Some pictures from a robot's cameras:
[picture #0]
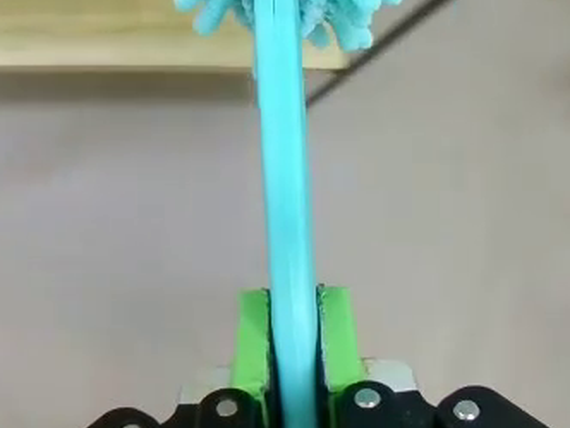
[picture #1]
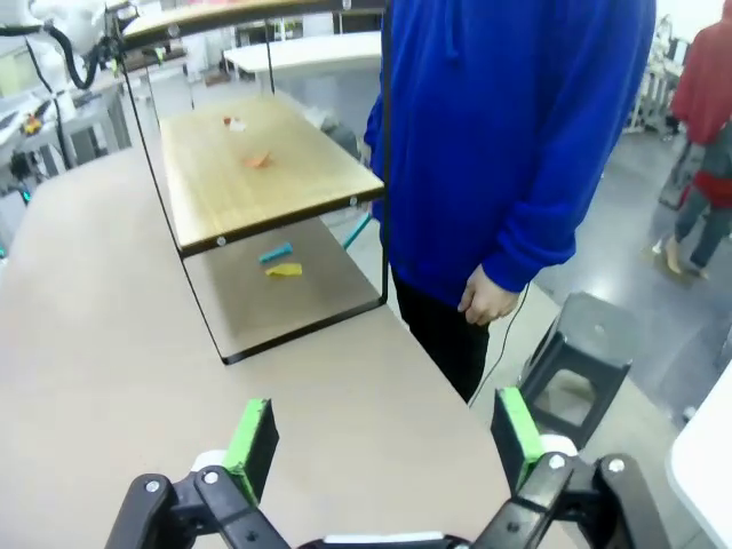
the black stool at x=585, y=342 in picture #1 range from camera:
102.1 centimeters.
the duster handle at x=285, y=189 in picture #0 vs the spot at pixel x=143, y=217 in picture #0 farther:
The spot at pixel x=143, y=217 in picture #0.
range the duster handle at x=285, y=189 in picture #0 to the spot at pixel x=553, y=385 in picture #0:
60.6 centimeters.
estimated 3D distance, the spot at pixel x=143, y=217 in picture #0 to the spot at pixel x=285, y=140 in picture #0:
40.6 centimeters.
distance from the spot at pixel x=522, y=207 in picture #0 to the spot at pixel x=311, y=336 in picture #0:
54.8 centimeters.
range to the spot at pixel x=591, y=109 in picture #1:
40.3 centimeters.
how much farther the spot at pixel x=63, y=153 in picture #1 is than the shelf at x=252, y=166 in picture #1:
118.1 centimeters.
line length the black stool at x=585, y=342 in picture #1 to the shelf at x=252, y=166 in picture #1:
98.3 centimeters.
